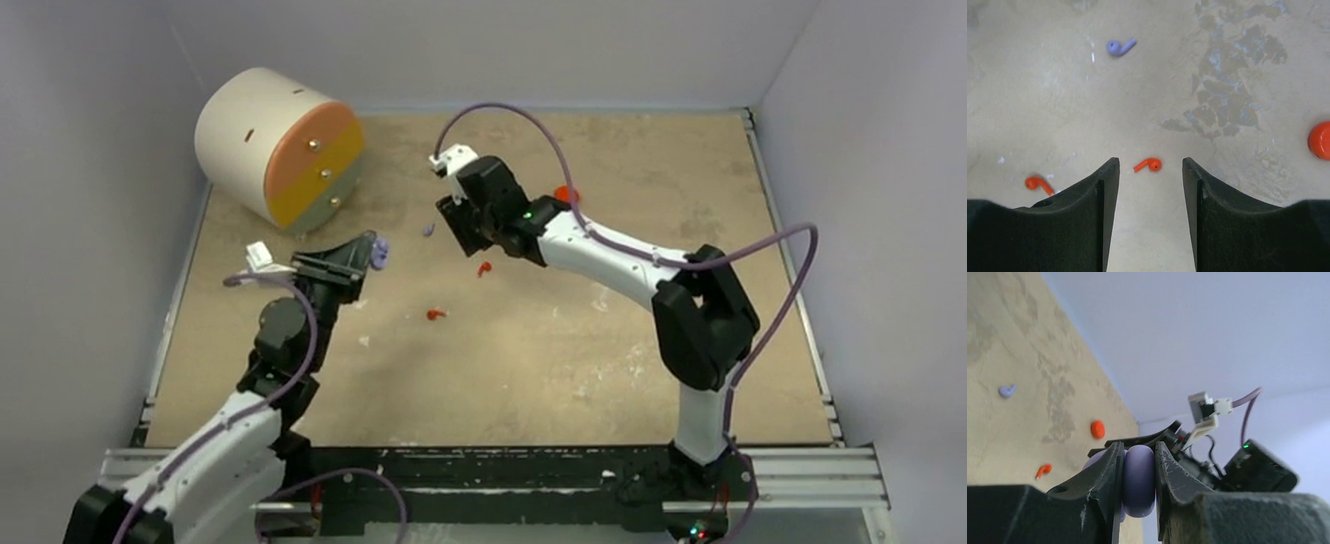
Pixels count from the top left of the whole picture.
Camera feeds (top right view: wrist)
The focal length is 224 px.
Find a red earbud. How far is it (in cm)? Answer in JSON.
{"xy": [1149, 164], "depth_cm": 25.0}
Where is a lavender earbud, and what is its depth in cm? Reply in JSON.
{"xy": [1118, 47], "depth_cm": 23.6}
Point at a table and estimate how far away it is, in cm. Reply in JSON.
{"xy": [1137, 102], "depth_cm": 25.2}
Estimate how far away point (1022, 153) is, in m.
0.245
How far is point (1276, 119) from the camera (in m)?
0.271
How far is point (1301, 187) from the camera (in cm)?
28.1
